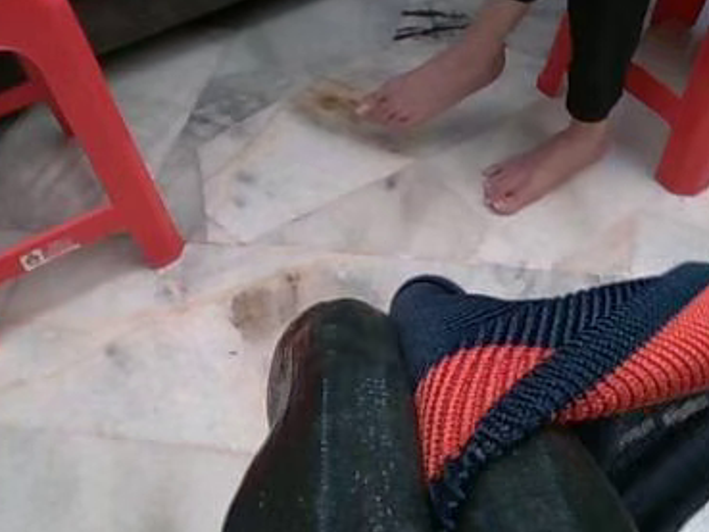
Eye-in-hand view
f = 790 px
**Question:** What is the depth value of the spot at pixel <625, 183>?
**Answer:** 46.2 in

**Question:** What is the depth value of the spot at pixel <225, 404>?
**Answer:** 36.8 in

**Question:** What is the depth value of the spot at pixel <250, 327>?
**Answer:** 39.5 in

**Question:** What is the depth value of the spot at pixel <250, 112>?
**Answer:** 49.7 in

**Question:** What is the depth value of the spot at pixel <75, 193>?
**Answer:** 45.1 in

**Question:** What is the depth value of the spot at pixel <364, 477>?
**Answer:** 2.3 in

